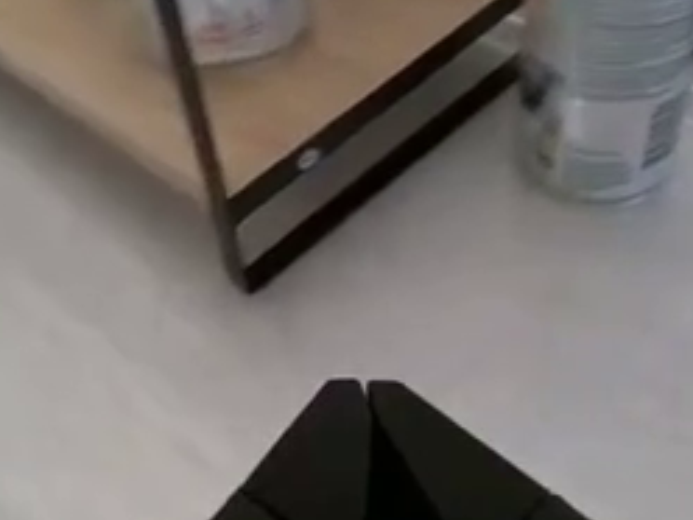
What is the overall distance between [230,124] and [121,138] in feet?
0.138

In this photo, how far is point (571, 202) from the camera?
348 millimetres

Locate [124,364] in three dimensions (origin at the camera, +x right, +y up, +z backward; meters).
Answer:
(-0.078, -0.037, -0.313)

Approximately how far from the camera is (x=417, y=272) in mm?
331

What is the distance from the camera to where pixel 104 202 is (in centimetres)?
37.1

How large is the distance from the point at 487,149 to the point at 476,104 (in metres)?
0.027

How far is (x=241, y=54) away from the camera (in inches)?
13.05

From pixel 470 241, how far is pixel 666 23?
99mm

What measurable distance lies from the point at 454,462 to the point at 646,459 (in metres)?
0.211

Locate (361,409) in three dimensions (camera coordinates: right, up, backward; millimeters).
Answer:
(1, -16, -95)

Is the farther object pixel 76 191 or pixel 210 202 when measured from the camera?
pixel 76 191

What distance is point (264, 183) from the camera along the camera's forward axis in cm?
30.4

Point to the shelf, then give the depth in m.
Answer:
(79,12), 0.377 m

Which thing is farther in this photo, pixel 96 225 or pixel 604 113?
pixel 96 225

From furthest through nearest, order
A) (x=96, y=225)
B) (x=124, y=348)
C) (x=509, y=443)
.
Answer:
(x=96, y=225) → (x=124, y=348) → (x=509, y=443)

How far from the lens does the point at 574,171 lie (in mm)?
335

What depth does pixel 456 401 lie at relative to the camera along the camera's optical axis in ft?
0.960

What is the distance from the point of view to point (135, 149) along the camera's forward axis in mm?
322
